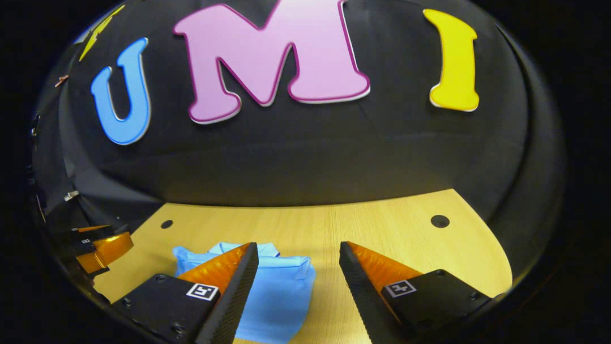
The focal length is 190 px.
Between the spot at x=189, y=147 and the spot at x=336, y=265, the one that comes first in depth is the spot at x=336, y=265.
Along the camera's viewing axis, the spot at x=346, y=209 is 46.7 cm out.
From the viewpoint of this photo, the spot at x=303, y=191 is 46.3 cm away.
